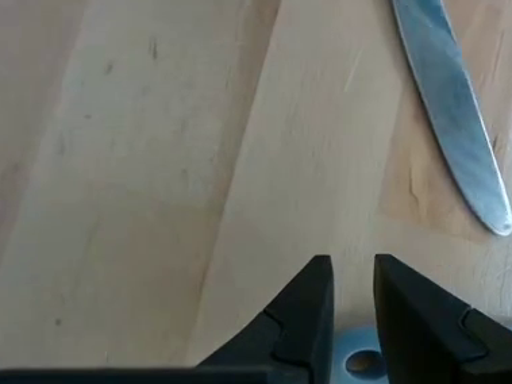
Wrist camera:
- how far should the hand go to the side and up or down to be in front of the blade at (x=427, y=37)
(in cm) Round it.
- right by 2 cm, then up by 6 cm
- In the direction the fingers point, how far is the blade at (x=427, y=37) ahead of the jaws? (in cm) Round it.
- about 5 cm
